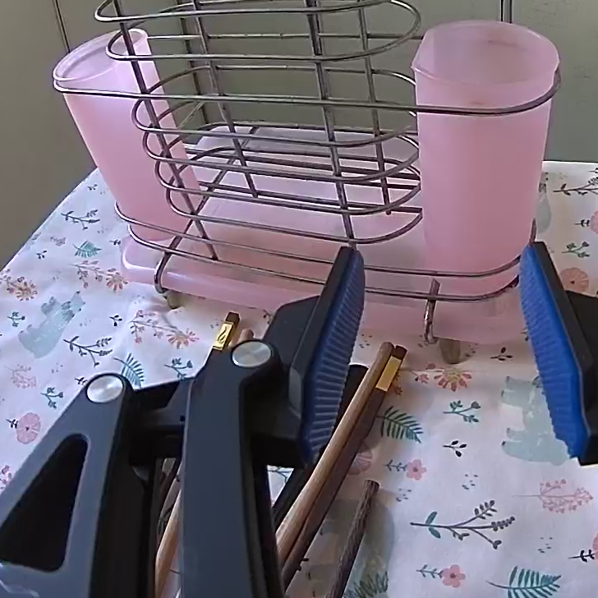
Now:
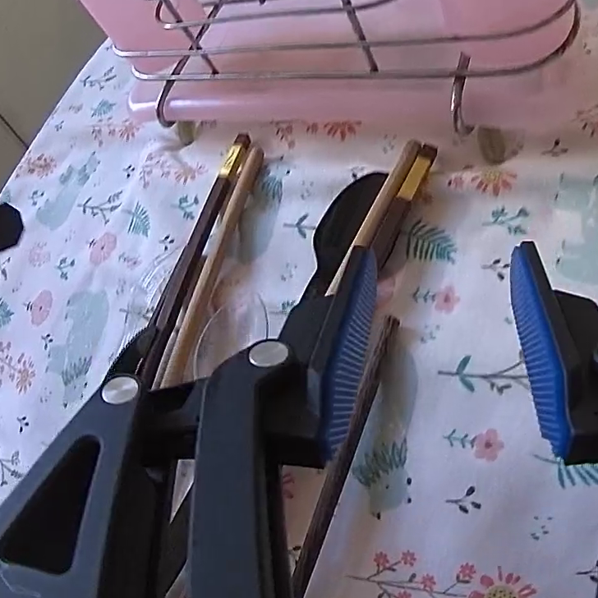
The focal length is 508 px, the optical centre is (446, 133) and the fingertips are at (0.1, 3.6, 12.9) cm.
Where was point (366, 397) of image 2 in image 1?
[354, 540]
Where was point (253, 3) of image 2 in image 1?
[249, 194]
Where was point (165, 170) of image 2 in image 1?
[157, 330]
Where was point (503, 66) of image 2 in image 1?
[468, 295]
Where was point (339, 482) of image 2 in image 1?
out of view
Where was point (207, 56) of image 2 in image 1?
[208, 240]
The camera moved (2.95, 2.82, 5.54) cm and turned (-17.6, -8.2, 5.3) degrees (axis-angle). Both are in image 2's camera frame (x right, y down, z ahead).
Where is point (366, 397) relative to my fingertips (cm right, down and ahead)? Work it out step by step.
Same point in image 1: (354, 540)
Lens distortion: too large to triangulate
Depth ≈ 15.8 cm
Right of the camera ≈ -2.8 cm
Down from the camera ≈ 9.2 cm
Offset = (right, down, depth) - fingertips = (-2.8, 9.2, 15.8) - (0.1, 3.6, 12.9) = (-2.9, 5.6, 2.9) cm
Between the fingers? no
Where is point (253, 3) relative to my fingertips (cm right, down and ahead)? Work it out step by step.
Same point in image 1: (249, 194)
Lens distortion: noticeable, but triangulation still works here
Corrected for the turn = (249, 194) rotated by (17.6, 8.2, -5.3) degrees = (327, 51)
Parallax in x = 327 - 253 = 74 px
Pixels from centre = 327 - 446 = -119 px
Depth = (focal length × move right - pixels from centre × move ahead) / parallax = (508 × 2.95 - (-119) × 5.54) / 74 = (1498.6 - (-659.26)) / 74 = 2157.86 / 74 = 29.2 cm
Right of the camera ≈ -12.0 cm
Down from the camera ≈ -8.1 cm
Offset = (right, down, depth) - fingertips = (-12.0, -8.1, 29.2) - (0.1, 3.6, 12.9) = (-12.1, -11.7, 16.3) cm
Between the fingers? no
